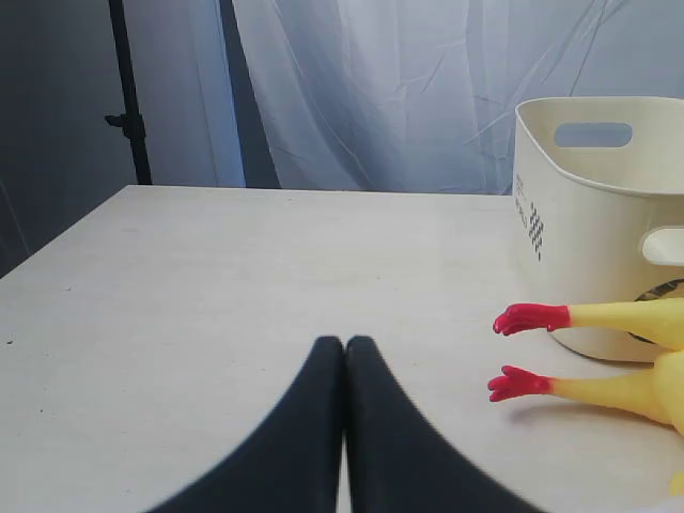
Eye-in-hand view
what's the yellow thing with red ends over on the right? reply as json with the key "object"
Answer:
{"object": "rubber chicken"}
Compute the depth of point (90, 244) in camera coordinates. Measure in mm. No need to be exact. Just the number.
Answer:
598
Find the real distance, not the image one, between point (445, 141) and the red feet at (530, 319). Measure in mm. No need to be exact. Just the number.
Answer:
533
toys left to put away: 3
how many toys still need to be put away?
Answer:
3 toys
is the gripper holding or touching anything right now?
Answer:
no, it doesn't look like it's holding or touching anything.
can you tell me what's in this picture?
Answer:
a mostly empty white table with a cream-colored bin and part of a yellow rubber chicken with red feet on the right, a pale sheet hanging behind it, and a dark gripper tip poking in from the bottom.
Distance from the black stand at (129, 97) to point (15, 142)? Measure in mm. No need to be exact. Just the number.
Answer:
598
